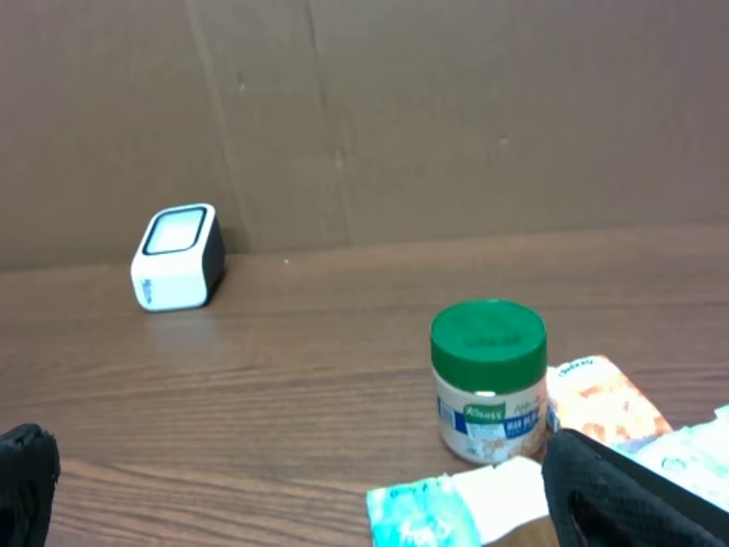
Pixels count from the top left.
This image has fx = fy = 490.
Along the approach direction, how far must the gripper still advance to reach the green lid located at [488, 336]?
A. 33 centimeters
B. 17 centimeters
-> B.
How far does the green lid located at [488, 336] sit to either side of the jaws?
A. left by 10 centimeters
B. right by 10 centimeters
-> B.
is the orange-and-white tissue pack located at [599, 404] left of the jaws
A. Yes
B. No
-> B.
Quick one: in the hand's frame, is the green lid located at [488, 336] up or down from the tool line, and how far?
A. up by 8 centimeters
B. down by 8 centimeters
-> B.
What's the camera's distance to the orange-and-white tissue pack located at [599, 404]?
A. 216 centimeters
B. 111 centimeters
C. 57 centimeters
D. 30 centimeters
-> D.
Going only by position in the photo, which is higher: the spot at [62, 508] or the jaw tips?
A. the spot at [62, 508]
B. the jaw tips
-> B.
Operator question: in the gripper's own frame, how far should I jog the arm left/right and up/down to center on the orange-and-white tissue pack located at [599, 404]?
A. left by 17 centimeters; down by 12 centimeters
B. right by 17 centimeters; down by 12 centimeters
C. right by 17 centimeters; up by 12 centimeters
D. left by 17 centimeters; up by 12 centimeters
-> B.
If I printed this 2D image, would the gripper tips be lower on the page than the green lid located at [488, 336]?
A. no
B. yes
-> B.
